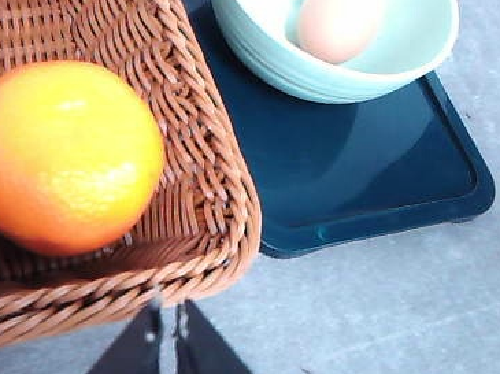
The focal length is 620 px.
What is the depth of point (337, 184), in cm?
33.4
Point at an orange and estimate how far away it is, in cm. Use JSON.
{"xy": [62, 144], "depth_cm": 21.7}
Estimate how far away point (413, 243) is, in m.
0.334
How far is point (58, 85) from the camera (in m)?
0.229
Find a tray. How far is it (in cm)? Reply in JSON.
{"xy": [391, 163], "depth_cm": 35.1}
